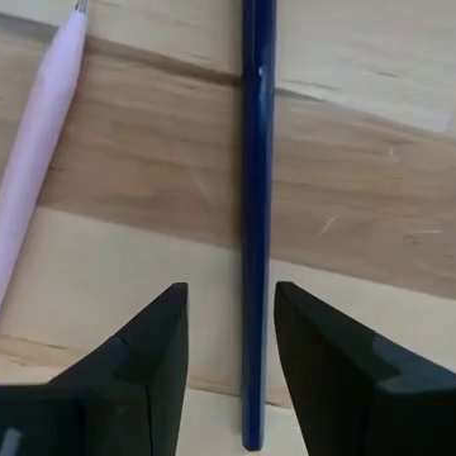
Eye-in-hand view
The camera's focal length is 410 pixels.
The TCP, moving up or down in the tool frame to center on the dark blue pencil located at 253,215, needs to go 2.0 centimetres up.
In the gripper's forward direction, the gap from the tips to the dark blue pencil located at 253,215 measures 0.8 centimetres.
